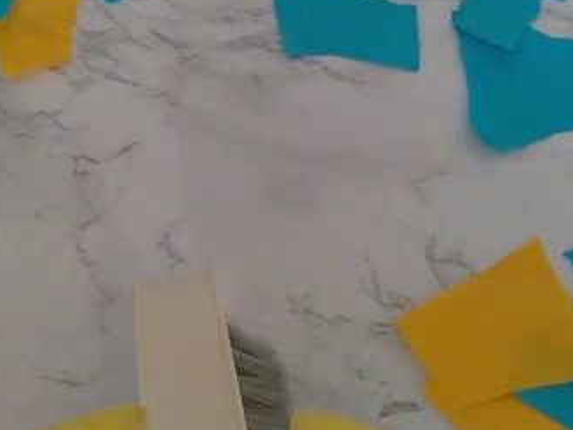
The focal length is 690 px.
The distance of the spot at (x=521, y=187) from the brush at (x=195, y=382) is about 0.202 m.
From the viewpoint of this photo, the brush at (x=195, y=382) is 0.106 m away.
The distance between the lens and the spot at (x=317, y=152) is 0.284 m.
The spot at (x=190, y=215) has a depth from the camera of 0.274 m.
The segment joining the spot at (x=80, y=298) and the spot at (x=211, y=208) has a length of 0.062 m.
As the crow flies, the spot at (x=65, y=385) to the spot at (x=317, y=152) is 0.134 m.
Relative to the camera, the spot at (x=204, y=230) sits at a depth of 0.271 m.
